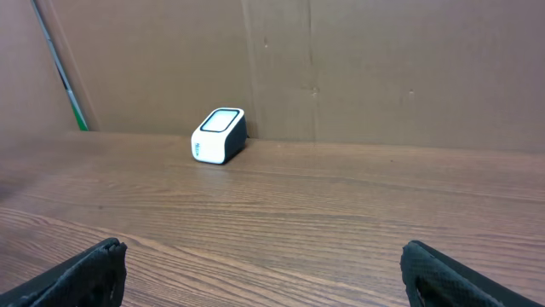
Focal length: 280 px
The actual distance between point (25, 84) and the scanner at (219, 135) is close to 0.76 meters.
In terms of distance to the camera, between point (25, 84) and point (250, 172) the larger belongs to point (25, 84).
Measured in 3D, the distance from point (229, 36) to point (144, 139) is 0.40 meters.
From where the picture was taken, the scanner at (219, 135) is about 0.58 meters away.
From the lens, point (185, 254) is about 0.36 meters away.
